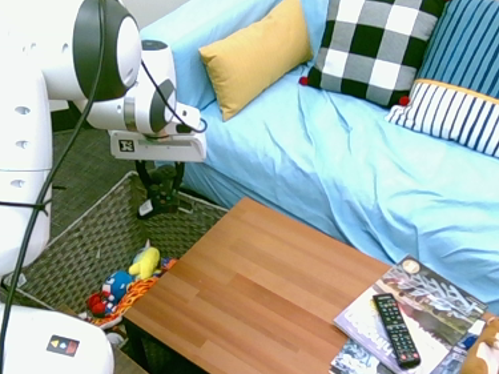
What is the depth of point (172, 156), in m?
1.110
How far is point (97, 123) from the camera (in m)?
0.925
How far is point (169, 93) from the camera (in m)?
0.918
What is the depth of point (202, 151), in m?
1.094
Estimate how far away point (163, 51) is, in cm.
94.0
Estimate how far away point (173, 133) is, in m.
1.051
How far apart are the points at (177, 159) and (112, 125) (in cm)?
21.2
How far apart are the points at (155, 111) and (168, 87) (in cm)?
5.5
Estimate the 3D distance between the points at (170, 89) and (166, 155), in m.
0.205
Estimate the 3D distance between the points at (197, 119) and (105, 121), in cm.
21.1
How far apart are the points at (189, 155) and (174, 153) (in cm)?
3.1
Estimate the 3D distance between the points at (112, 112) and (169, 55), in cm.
15.7
